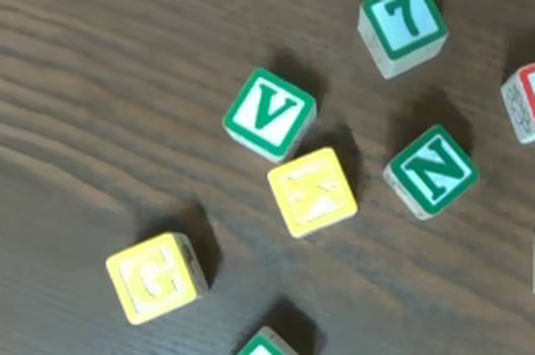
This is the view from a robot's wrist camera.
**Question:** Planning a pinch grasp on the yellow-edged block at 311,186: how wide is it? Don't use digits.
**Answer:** Three centimetres.

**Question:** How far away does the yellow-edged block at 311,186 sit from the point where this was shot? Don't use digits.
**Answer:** Twenty-eight centimetres.

